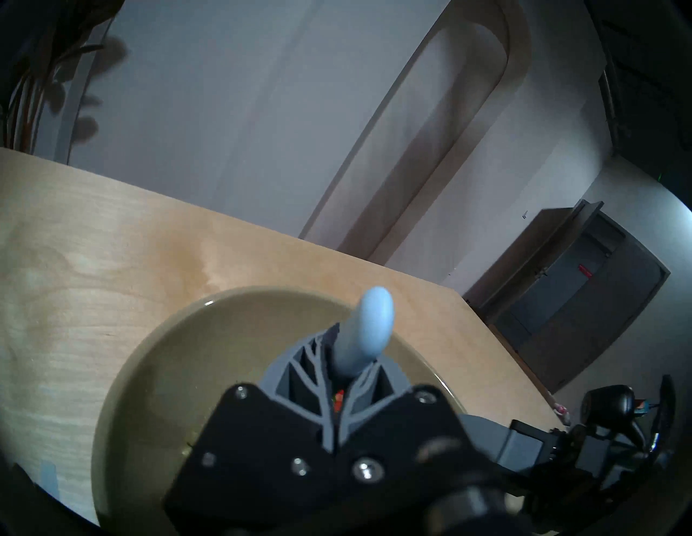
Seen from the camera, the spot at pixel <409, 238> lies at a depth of 2.00 m.
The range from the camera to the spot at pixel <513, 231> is 2.98 m.
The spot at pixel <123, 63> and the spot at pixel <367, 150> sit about 1.36 m from each other.
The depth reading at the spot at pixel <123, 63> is 0.87 m.
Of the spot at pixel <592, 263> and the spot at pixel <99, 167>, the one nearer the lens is the spot at pixel <99, 167>.
